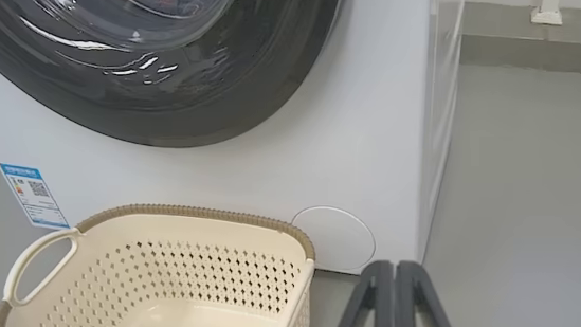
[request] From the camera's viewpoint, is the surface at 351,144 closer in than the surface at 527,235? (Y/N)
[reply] Y
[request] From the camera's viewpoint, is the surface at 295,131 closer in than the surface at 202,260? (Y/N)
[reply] Y
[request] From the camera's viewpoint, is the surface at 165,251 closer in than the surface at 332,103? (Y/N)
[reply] N
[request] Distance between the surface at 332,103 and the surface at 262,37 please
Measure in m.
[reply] 0.097m
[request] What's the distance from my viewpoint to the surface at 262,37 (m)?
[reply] 0.453m
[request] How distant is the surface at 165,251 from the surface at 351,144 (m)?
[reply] 0.262m
